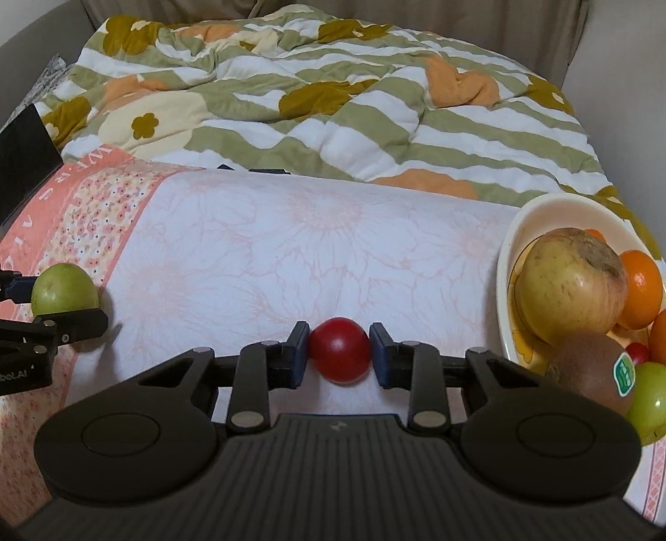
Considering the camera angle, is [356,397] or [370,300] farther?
[370,300]

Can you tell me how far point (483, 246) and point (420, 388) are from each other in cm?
15.9

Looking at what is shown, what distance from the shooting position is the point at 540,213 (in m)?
0.184

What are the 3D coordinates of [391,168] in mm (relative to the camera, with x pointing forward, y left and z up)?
(487, -86, 143)

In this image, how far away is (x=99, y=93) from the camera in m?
0.579

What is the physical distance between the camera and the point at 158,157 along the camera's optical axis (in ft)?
1.648

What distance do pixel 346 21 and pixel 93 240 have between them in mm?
1022

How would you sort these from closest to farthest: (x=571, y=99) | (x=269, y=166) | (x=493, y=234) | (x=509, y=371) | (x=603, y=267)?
1. (x=509, y=371)
2. (x=603, y=267)
3. (x=493, y=234)
4. (x=269, y=166)
5. (x=571, y=99)

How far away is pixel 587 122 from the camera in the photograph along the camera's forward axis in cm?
71.8

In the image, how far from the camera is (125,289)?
0.586ft

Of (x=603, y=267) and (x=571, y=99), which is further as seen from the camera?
(x=571, y=99)

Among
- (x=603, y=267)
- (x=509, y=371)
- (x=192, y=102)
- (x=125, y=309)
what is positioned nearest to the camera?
(x=509, y=371)

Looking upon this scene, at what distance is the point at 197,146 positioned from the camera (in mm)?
511

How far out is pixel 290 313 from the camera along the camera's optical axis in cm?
17.6

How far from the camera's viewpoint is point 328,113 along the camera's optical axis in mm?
515

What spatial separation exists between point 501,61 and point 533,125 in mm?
401

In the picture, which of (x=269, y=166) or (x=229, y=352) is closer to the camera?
(x=229, y=352)

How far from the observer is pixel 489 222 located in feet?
0.706

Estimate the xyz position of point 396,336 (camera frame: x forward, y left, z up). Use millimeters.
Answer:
(170, -33, -45)

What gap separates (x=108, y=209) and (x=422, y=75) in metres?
0.627

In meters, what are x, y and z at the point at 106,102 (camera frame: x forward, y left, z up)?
(0.575, 0.609, 0.405)

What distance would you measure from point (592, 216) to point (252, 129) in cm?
54.4

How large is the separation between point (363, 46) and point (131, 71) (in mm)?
666
